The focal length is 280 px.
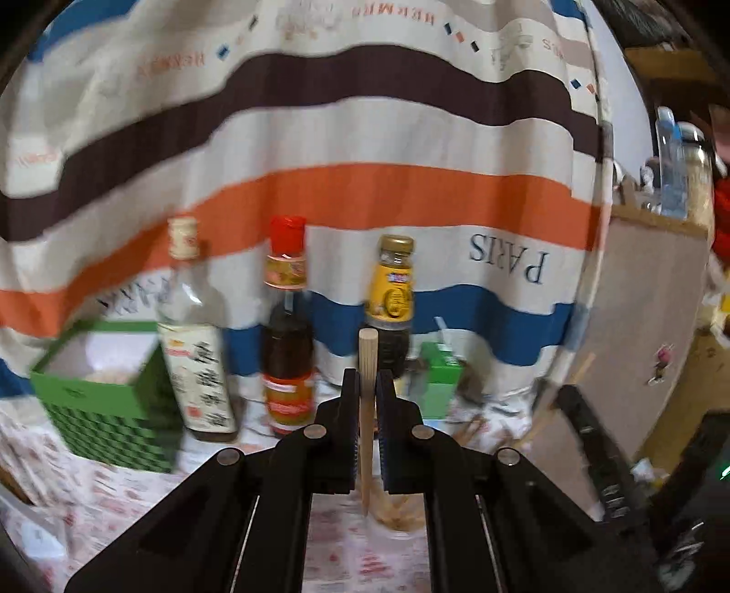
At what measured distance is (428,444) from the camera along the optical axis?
0.241 feet

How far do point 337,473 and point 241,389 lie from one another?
0.289 meters

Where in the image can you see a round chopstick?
[367, 361]

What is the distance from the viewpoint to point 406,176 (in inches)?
9.82

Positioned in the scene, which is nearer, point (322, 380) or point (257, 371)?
point (257, 371)

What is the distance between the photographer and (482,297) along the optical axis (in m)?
0.340

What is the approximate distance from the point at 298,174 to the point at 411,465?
0.272m

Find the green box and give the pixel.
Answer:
(98, 392)

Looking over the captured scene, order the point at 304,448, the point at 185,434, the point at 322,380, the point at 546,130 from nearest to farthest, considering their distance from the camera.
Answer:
the point at 304,448 < the point at 546,130 < the point at 185,434 < the point at 322,380

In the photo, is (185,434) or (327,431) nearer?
(327,431)

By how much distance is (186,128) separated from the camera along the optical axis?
211 millimetres

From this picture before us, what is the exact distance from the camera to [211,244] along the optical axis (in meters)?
0.242

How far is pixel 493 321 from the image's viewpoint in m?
0.308

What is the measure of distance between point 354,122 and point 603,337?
0.398m

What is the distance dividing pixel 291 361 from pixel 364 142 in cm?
22.2

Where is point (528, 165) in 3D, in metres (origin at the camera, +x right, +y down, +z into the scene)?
(0.168, -0.141, 0.224)

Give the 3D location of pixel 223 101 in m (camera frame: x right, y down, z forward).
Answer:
(-0.137, -0.200, 0.196)

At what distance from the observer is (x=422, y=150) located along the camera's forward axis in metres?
0.241

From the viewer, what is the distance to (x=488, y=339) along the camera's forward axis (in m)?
0.321
